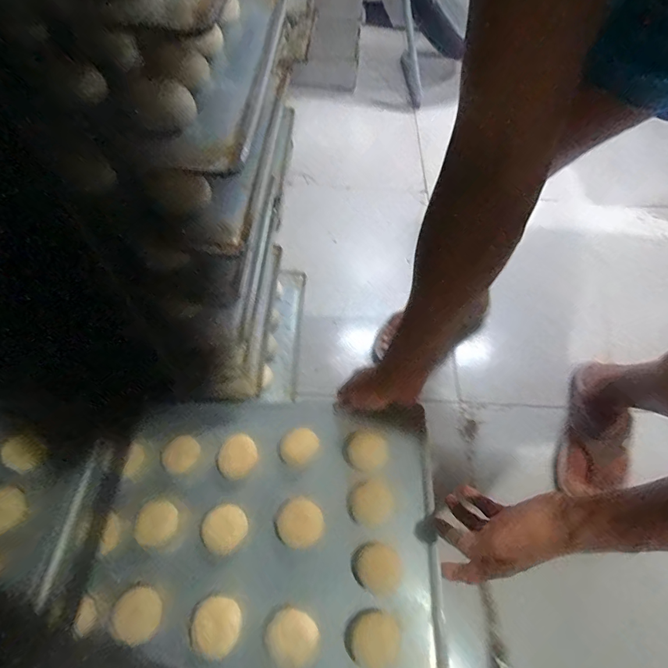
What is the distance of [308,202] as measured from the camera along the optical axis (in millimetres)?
1016

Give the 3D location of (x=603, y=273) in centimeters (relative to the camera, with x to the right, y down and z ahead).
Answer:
(68.9, -15.4, 100.7)

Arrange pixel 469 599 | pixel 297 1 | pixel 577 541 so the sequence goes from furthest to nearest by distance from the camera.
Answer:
pixel 297 1
pixel 469 599
pixel 577 541

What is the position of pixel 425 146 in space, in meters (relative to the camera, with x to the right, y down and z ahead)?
(0.285, -0.586, 1.228)

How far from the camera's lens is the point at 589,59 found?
369 millimetres

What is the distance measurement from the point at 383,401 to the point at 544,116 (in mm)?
344

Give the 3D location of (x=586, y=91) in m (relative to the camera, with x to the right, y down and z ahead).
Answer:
(0.243, -0.233, 0.377)

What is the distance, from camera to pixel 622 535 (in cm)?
32.3

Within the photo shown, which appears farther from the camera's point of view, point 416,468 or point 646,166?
point 646,166

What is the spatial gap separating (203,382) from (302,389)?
0.184 meters

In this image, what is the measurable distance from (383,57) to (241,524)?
1324 mm

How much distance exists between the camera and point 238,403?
1.885 ft

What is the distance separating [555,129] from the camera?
0.397m

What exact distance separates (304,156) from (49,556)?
3.723ft

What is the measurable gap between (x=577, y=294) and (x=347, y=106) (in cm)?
86.6

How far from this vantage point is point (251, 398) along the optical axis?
23.06 inches

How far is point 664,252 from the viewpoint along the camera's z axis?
3.136ft

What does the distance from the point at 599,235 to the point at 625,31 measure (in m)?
0.786

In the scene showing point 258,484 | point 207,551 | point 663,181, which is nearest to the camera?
point 207,551

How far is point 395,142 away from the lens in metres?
1.231

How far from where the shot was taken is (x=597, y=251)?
101.5cm

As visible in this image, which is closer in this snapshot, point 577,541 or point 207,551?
point 577,541

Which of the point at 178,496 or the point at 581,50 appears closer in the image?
the point at 581,50
